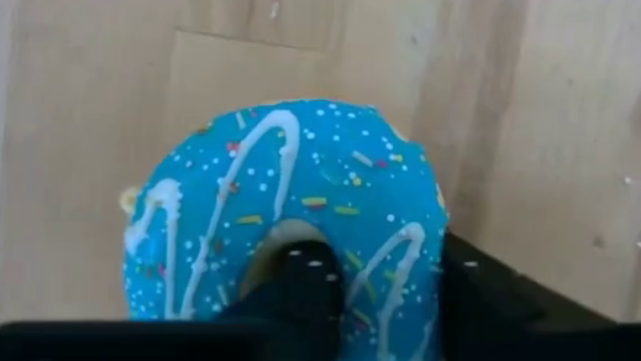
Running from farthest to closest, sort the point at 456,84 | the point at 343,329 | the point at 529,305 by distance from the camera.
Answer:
1. the point at 456,84
2. the point at 343,329
3. the point at 529,305

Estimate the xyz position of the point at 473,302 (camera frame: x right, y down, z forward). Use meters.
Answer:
(0.027, 0.022, 0.070)

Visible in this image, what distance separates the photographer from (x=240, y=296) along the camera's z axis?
85mm

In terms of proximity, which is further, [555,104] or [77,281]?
[77,281]

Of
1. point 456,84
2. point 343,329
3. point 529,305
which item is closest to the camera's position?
point 529,305

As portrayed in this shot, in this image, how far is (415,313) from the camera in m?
0.081

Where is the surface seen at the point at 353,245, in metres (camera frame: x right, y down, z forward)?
(0.007, 0.013, 0.081)

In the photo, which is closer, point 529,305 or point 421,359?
point 529,305

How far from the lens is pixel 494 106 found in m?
0.101

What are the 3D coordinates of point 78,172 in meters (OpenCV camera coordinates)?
(-0.069, -0.002, 0.117)

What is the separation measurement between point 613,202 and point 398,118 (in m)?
0.061

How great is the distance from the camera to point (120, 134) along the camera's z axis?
0.114 meters

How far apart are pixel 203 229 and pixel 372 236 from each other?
35mm

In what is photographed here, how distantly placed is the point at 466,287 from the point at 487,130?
0.156 ft

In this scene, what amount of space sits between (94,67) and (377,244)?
9.2 cm

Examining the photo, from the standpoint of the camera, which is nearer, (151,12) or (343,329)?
(343,329)

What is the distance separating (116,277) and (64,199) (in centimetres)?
2.7

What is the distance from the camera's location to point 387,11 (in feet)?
0.334

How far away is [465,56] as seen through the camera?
10.1 centimetres

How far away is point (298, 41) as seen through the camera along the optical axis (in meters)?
0.105

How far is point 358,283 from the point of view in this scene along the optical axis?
0.265ft

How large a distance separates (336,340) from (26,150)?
0.103 metres

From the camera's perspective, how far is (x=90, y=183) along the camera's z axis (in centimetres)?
11.7
